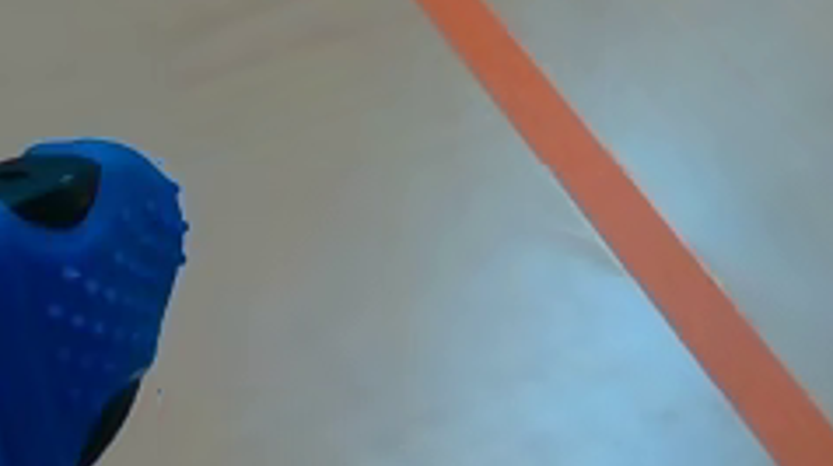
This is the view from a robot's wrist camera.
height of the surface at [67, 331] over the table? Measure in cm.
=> Around 24.2 centimeters
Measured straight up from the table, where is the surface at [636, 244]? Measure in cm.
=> Around 0.0 centimeters
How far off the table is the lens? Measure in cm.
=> Around 32.8 centimeters
